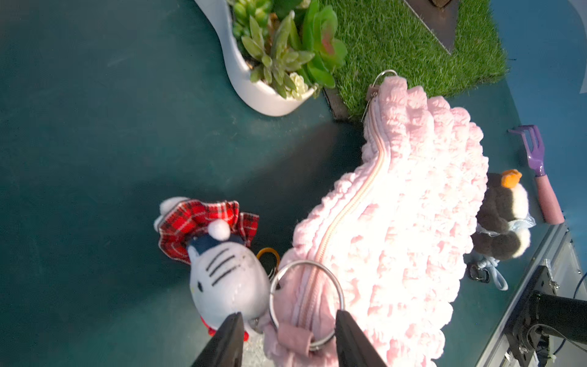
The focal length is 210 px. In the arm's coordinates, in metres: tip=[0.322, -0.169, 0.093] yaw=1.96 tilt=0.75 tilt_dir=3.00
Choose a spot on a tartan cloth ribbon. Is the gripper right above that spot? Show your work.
Tartan cloth ribbon: pixel (184, 223)
Spot straight below the gripper: (275, 301)
Error right in the image ≈ -0.049 m
Error up in the image ≈ 0.039 m
Image right, in the arm's axes = (cos(yaw), sin(yaw)) = (cos(1.96), sin(1.96)) = (-0.379, 0.925)
Image up, in the arm's axes = (-sin(yaw), cos(yaw)) = (-0.925, -0.379)
Move = error right × image right + error up × image up = -0.049 × (-0.379, 0.925) + 0.039 × (-0.925, -0.379) = (-0.018, -0.060) m
Target = tip + move = (0.322, -0.169) + (-0.018, -0.060) = (0.304, -0.229) m
Distance to move = √((-0.018)² + (-0.060)²) = 0.063 m
Lined up (within 0.02 m)? 0.063 ≥ 0.02, so no
